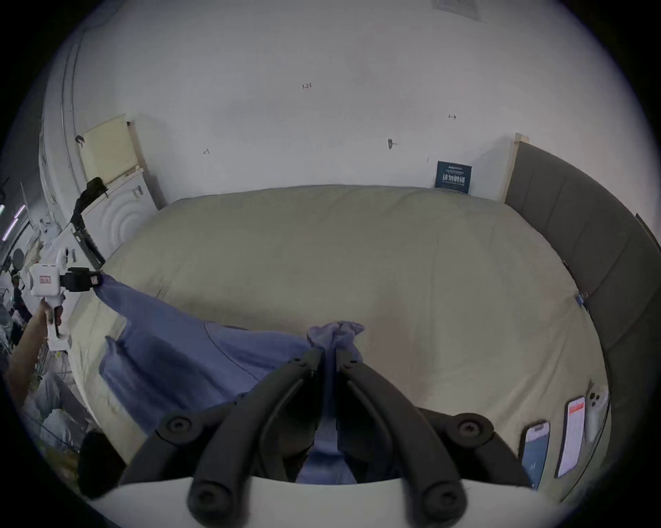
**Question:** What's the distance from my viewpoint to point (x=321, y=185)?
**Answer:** 83.7 cm from the camera.

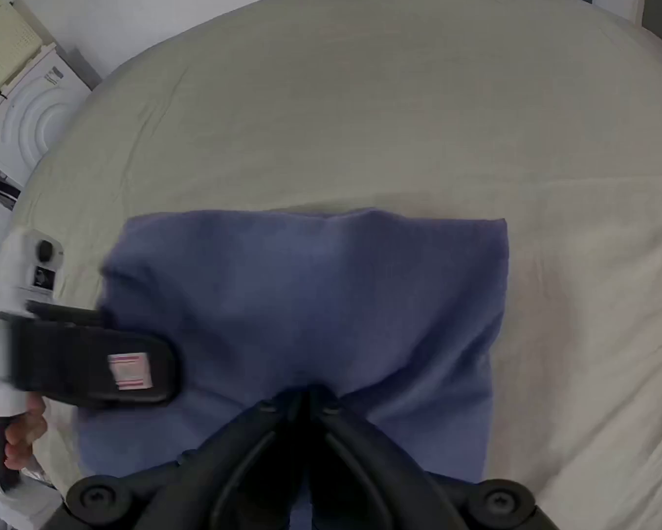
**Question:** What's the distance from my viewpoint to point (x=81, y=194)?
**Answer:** 27.4 cm from the camera.

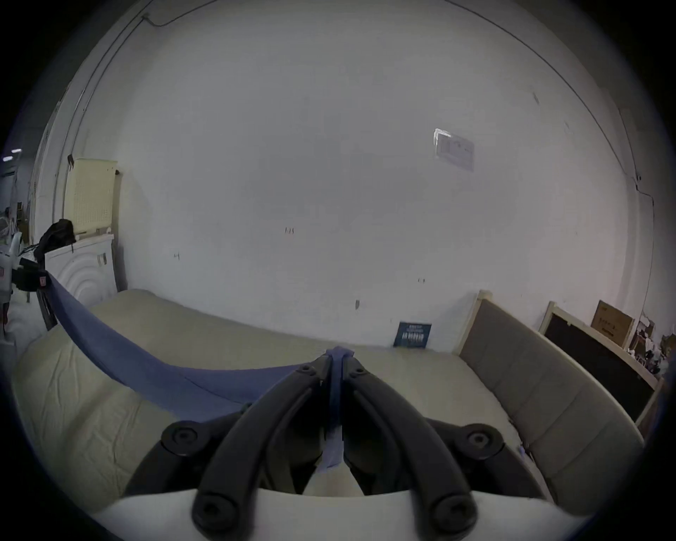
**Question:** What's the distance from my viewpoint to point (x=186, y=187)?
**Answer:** 75.5 cm from the camera.

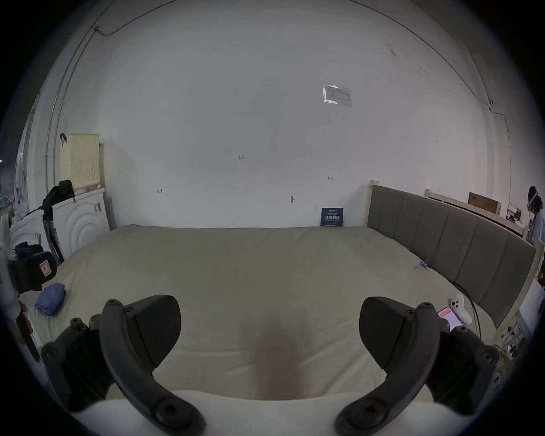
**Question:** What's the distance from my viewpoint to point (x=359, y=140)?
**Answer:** 98.9 cm from the camera.

